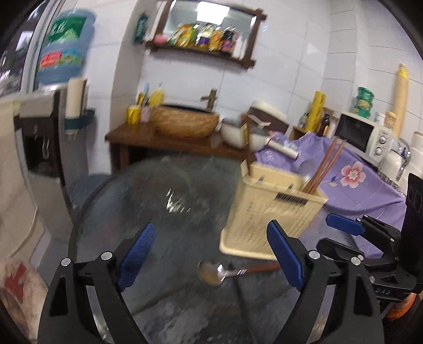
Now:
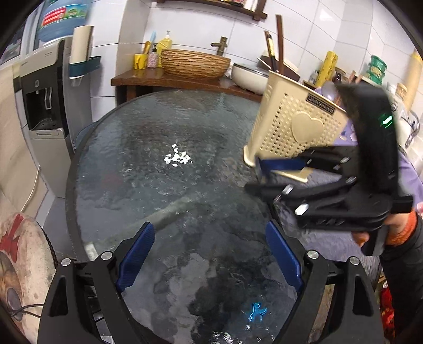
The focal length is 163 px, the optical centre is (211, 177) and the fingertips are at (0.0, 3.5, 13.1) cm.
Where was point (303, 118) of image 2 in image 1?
[273, 214]
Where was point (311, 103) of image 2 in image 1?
[280, 200]
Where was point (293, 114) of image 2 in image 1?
[262, 213]
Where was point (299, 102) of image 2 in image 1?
[268, 202]
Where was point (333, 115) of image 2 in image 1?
[306, 204]
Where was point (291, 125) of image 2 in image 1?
[261, 221]
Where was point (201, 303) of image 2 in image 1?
out of view
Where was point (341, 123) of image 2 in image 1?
[315, 209]
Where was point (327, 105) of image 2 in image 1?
[299, 198]
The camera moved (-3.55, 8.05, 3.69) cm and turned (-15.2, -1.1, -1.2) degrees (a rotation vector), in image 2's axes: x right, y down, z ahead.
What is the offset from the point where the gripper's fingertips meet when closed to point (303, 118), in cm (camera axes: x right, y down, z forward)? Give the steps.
Match in image 1: (273, 214)
Lens distortion: too large to triangulate
Depth ≈ 19.3 cm
Right of the camera ≈ 13.1 cm
Down from the camera ≈ -8.4 cm
From the fingertips = (right, down, depth) - fingertips = (13.1, -8.4, 19.3) - (0.0, 3.5, 13.1) = (13.1, -11.9, 6.2) cm
If I closed now, would that point be between the fingertips? no
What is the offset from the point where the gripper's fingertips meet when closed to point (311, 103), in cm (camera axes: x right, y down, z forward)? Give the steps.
Match in image 1: (280, 200)
Lens distortion: too large to triangulate
Depth ≈ 17.6 cm
Right of the camera ≈ 13.7 cm
Down from the camera ≈ -10.2 cm
From the fingertips = (right, down, depth) - fingertips = (13.7, -10.2, 17.6) - (0.0, 3.5, 13.1) = (13.7, -13.7, 4.5) cm
If I closed now, would that point be between the fingertips? no
